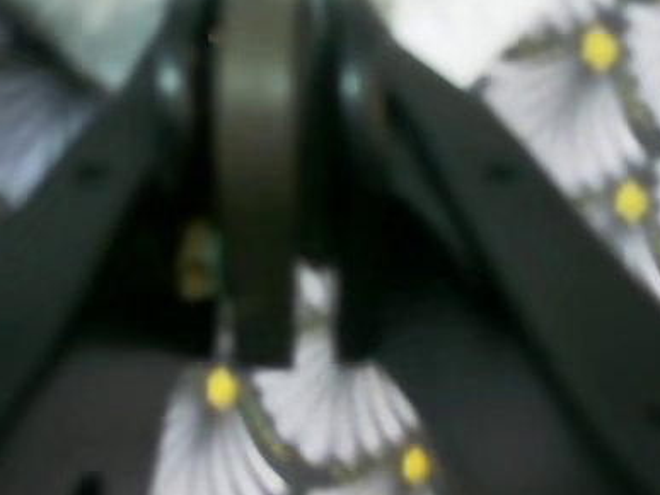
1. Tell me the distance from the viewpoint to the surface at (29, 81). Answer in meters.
0.133 m.
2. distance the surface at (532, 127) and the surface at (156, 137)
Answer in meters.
0.088 m.
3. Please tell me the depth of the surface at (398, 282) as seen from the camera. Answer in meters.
0.091 m.
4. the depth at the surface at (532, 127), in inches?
6.2 in.
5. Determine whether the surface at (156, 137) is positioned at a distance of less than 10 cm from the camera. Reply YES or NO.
YES.
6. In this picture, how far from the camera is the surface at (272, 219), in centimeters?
9.3 cm.
